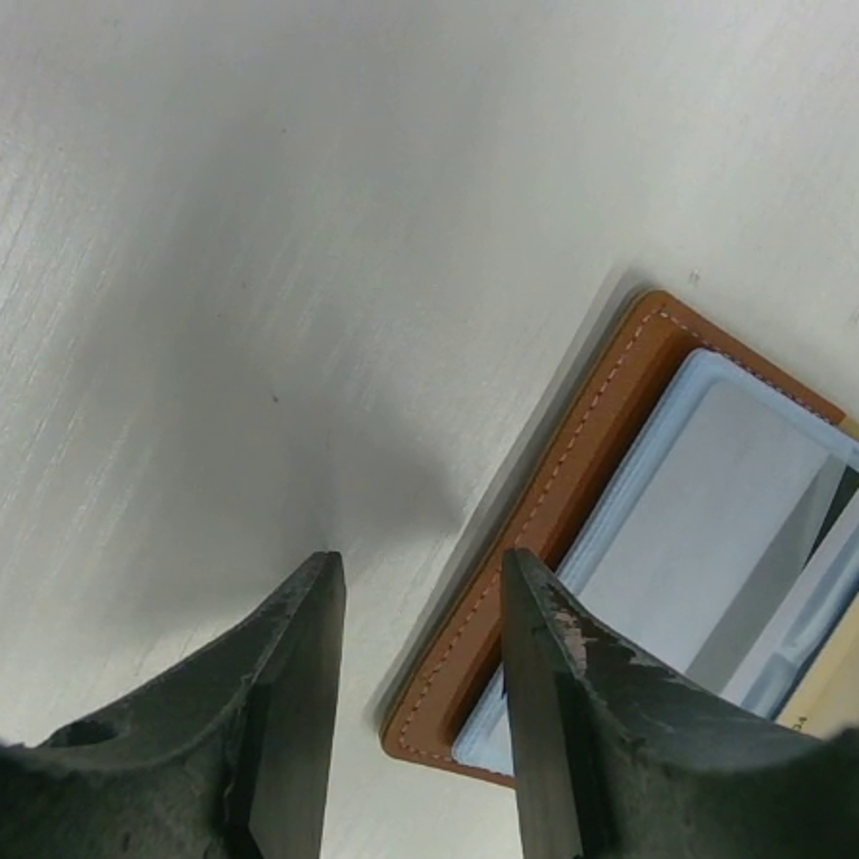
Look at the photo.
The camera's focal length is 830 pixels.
The Euclidean distance from the gripper fingertips to the brown card holder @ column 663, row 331 is 6 cm.
